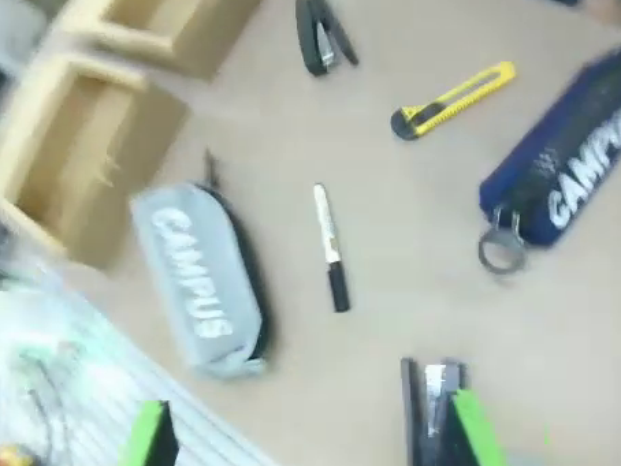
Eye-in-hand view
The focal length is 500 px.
(1) Could you work out the distance between the point at column 509, row 407 and the point at column 209, row 231, in inches?
Solution: 13.7 inches.
(2) quick q: the point at column 100, row 447 under 10 inches from the cam?
Solution: Nope.
(3) Estimate, in the real 3D scene, the distance from the point at column 547, row 6 to the point at column 514, row 0. Report lengths in inches.
Solution: 1.6 inches.
(4) At what distance from the camera does the point at column 509, row 407 appear, in inches?
Solution: 15.5 inches.
(5) Could you estimate how far the point at column 47, row 346 is from the camera, in inches?
Solution: 31.4 inches.
(6) distance camera the point at column 547, row 6
Report lengths in inches.
Solution: 19.0 inches.
(7) Say the depth of the point at column 514, row 0. Report lengths in inches.
Solution: 19.6 inches.
(8) Give me the range from the camera to the point at column 415, row 78. Report lengths in inches.
Solution: 20.4 inches.
